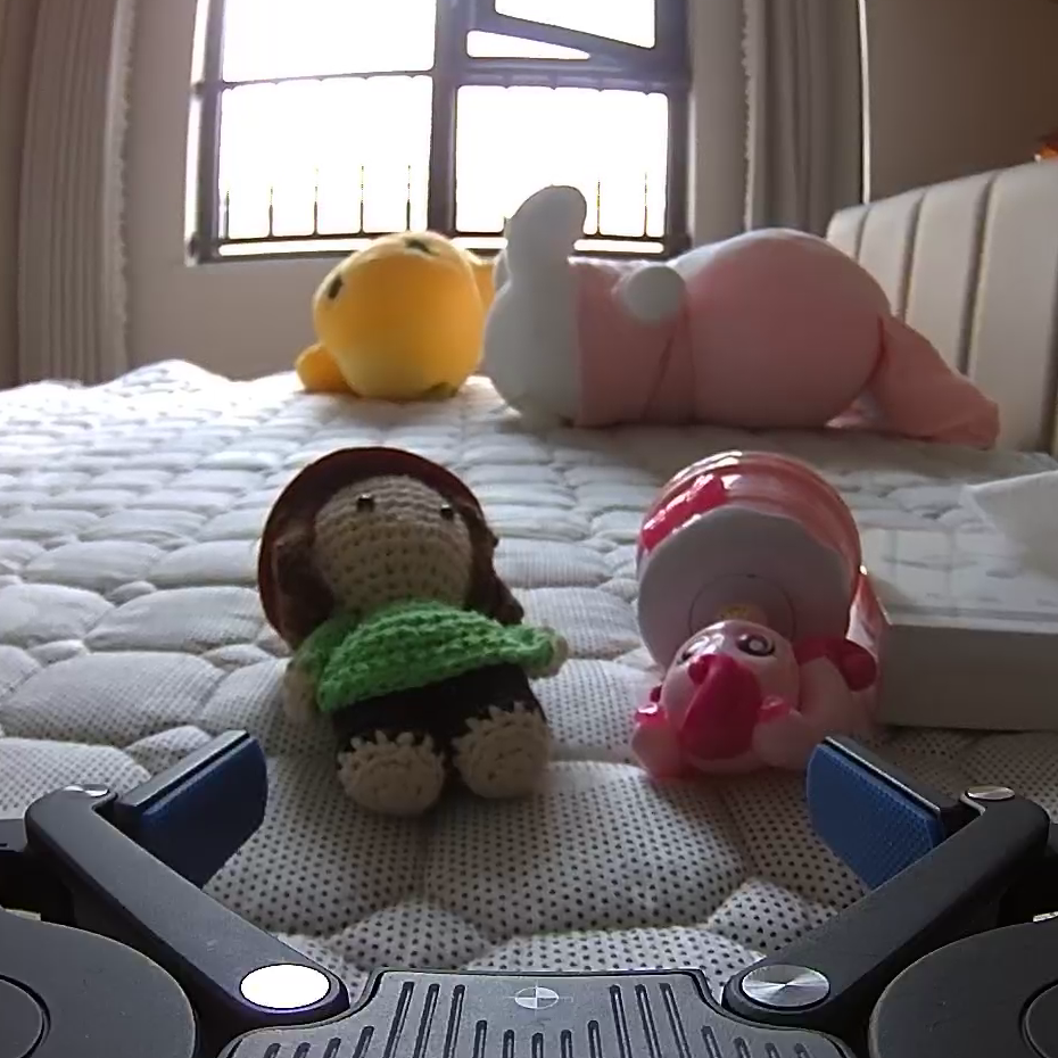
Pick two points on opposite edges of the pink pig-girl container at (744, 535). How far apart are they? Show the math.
Actual size ≈ 6.8 cm
Opposite edges: (637, 567), (858, 534)
Size in the image = sqrt((858 - 637)^2 + (567 - 534)^2) = 223 px
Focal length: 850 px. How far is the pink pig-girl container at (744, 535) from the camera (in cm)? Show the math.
Distance from the camera = focal length * actual size / size in the image = 850 * 6.8 / 223 = 25.9 cm
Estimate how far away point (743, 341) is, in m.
0.762
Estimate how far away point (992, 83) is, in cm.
128.4
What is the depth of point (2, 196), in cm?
192.0
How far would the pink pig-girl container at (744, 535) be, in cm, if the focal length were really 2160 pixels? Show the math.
Distance from the camera = focal length * actual size / size in the image = 2160 * 6.8 / 223 = 65.9 cm
